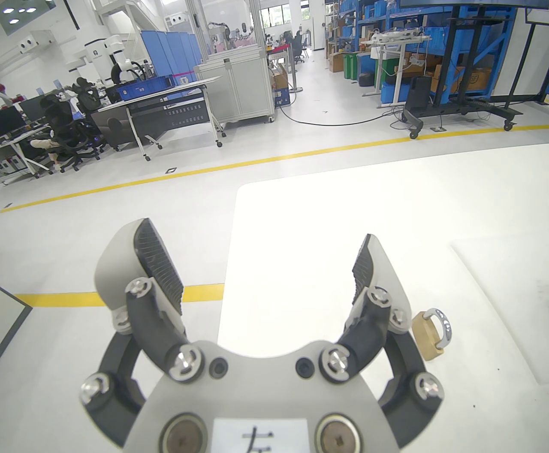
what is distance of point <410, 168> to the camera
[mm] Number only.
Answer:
469
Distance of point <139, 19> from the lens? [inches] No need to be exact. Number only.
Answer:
197
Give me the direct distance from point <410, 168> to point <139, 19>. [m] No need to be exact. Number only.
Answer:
8.07
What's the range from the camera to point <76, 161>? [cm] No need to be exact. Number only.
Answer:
356
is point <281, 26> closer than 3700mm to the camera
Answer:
no
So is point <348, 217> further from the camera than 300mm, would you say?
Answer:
yes
